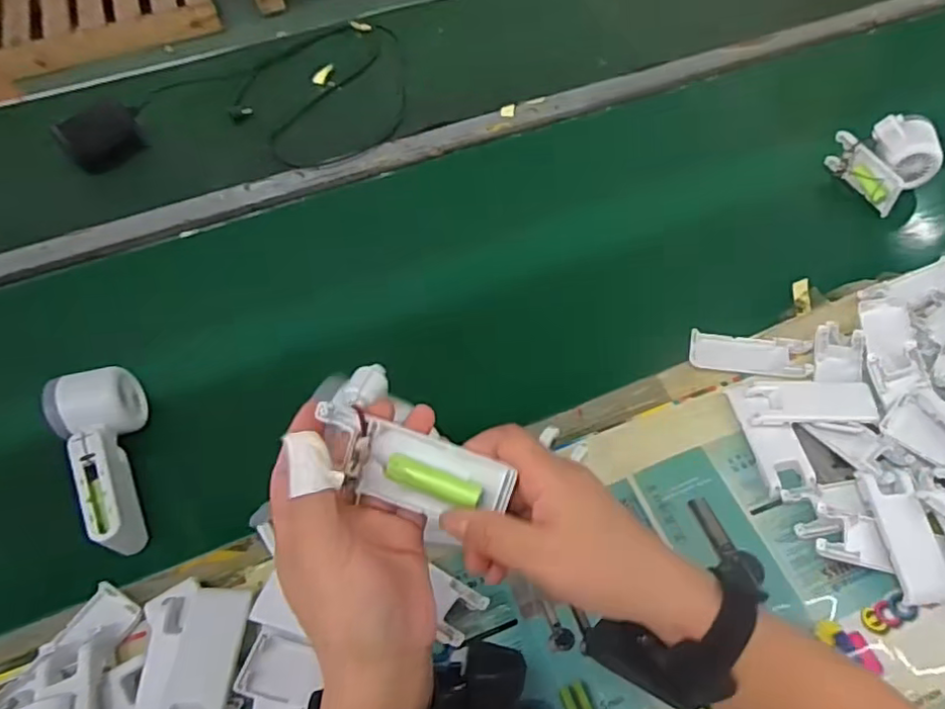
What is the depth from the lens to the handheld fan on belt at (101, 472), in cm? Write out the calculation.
Opposite edges: (77, 372), (140, 552)
Physical span across the view ≈ 15.7 cm
Apparent span = √((140 - 77)² + (552 - 372)²) = 191 px
Focal length ≈ 630 px
Depth = focal length × physical span / apparent span = 630 × 15.7 / 191 = 51.8 cm
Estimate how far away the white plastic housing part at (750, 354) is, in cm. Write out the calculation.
Opposite edges: (688, 352), (812, 365)
Physical span across the view ≈ 11.0 cm
Apparent span = √((812 - 688)² + (365 - 352)²) = 125 px
Depth = focal length × physical span / apparent span = 630 × 11.0 / 125 = 55.4 cm
